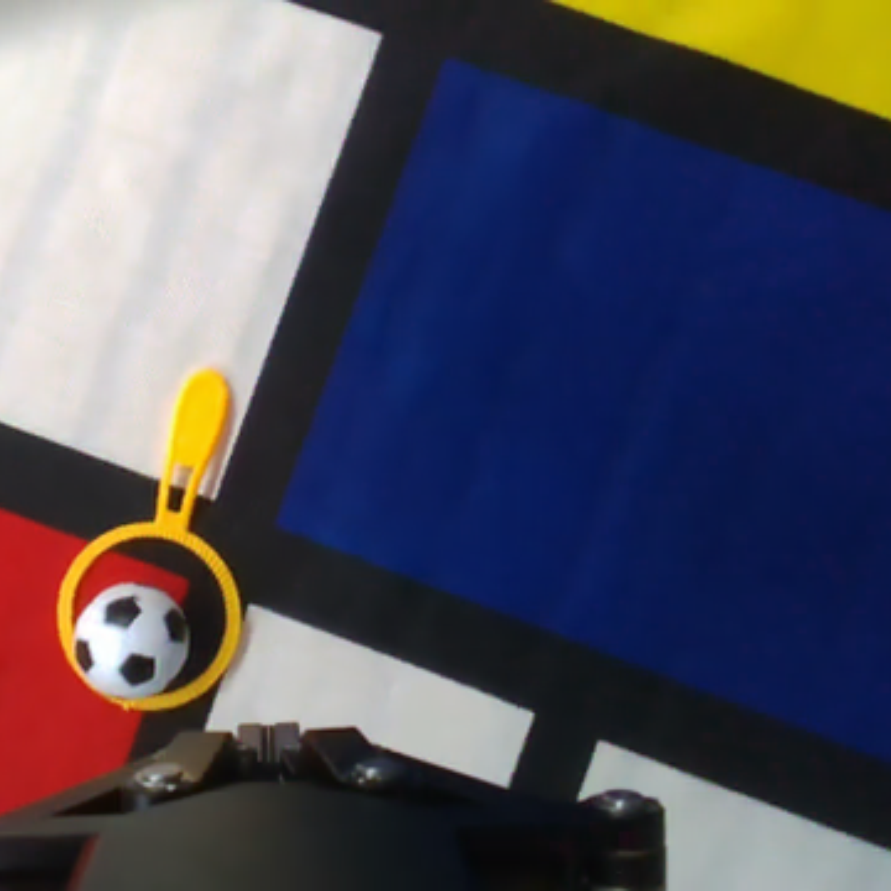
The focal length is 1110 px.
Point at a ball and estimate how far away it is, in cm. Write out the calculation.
Location: (129, 629)
Edges: (131, 585), (131, 699)
Size in the image = 699 - 585 = 114 px
True size ~ 3.4 cm
Distance from the camera = focal length * true size / size in the image = 1110 * 3.4 / 114 = 33.1 cm
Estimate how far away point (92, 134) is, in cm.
36.2
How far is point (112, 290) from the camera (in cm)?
36.3
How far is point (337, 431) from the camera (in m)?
0.36
